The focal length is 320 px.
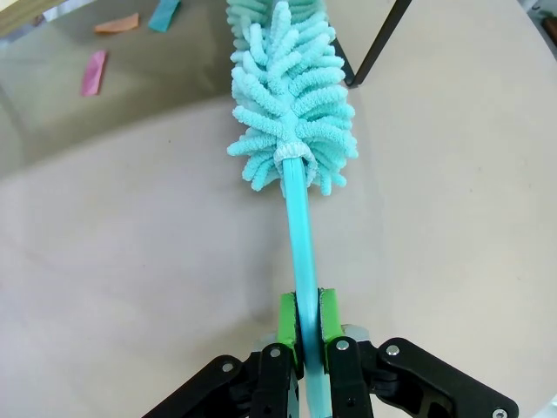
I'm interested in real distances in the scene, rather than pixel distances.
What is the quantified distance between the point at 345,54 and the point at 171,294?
248 mm

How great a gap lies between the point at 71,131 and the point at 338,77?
21.7 centimetres

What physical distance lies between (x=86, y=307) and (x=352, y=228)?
0.210m

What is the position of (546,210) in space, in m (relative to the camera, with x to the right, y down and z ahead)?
(0.298, -0.005, 0.265)

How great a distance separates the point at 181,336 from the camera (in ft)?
0.672

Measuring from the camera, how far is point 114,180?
8.52 inches

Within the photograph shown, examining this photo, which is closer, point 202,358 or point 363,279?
point 202,358

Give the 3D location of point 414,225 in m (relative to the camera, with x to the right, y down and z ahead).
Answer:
(0.107, 0.008, 0.240)

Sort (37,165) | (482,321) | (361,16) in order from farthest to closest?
(361,16)
(482,321)
(37,165)

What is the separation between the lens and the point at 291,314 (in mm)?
126

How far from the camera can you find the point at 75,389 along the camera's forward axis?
7.27 inches

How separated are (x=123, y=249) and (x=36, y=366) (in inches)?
5.34

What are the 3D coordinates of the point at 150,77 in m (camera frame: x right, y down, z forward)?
(-0.111, -0.115, 0.233)

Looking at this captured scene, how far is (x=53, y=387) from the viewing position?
18.1 centimetres

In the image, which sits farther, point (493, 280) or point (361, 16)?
point (361, 16)

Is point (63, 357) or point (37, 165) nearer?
point (63, 357)

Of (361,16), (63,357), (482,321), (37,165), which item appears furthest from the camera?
(361,16)

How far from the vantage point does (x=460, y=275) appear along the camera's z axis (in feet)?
0.782

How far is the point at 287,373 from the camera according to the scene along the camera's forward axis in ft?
0.294

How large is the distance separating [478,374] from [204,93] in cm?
34.7

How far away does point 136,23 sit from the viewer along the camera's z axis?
9.50 inches

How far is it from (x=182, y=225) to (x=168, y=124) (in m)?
0.080

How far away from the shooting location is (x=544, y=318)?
245 mm
